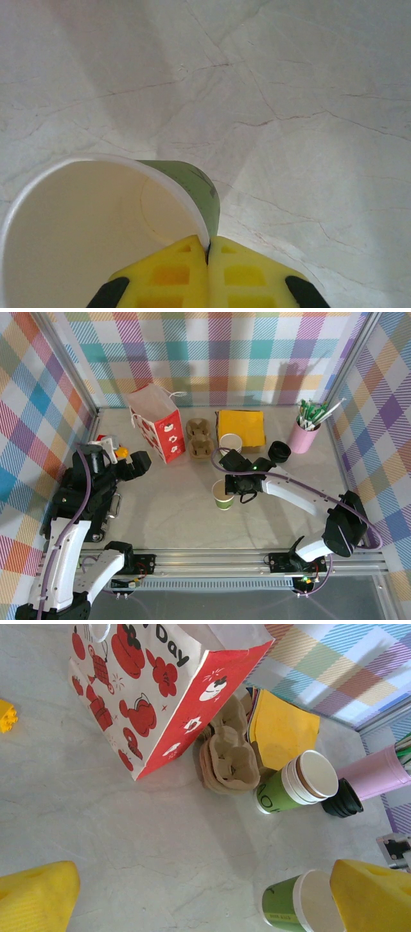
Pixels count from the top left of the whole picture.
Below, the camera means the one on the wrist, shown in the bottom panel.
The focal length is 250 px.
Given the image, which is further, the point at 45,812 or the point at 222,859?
the point at 222,859

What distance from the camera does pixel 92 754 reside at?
40.1 cm

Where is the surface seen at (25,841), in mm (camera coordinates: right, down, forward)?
(-223, 79, 316)

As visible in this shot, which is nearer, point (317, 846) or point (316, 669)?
point (317, 846)

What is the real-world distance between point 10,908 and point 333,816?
2.239ft

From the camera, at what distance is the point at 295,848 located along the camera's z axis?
526 millimetres

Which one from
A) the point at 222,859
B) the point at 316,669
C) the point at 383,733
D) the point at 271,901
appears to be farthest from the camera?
the point at 383,733

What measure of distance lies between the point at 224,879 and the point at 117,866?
17.7 centimetres

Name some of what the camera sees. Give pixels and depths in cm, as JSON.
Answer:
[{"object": "red printed bag", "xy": [147, 694], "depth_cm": 28.7}]

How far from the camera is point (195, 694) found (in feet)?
0.885

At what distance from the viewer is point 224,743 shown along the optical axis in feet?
1.509

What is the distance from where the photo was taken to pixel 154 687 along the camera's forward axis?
0.894ft

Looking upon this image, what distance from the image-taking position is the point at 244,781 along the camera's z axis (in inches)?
18.24

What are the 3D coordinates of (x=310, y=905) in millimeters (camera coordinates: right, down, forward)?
(142, 165, 326)

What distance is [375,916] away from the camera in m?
0.071

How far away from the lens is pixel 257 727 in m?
0.566

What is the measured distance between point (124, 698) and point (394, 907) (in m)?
0.326

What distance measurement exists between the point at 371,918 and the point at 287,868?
0.458m
